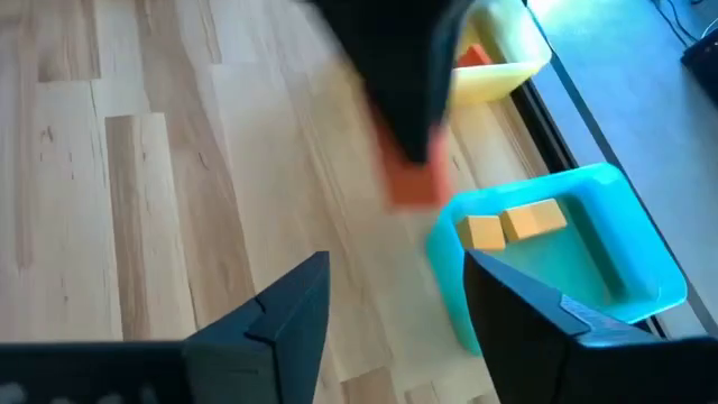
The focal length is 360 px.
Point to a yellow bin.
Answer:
(497, 60)

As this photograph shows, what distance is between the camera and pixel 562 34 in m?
2.049

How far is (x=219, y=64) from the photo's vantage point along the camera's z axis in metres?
0.346

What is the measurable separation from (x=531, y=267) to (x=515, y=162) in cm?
11.8

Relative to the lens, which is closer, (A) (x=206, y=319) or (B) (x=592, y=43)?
(A) (x=206, y=319)

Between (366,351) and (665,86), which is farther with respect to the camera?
(665,86)

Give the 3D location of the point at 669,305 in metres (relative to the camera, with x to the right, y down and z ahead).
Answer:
(0.240, 0.081, 0.286)

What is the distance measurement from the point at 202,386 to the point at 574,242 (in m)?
0.399

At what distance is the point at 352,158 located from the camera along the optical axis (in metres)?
0.342

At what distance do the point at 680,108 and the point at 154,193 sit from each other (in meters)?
2.702

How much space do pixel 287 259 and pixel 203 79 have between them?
0.188 meters

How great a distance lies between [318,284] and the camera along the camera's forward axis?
0.280 feet

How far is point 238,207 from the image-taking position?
0.972 ft

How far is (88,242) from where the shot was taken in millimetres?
258

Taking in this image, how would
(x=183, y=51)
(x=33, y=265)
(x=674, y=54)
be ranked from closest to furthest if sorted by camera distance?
(x=33, y=265) < (x=183, y=51) < (x=674, y=54)

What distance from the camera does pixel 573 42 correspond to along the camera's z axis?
2.050 meters

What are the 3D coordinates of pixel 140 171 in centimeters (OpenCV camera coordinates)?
(-18.0, -2.6, 28.8)

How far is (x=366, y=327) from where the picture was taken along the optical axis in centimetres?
28.5
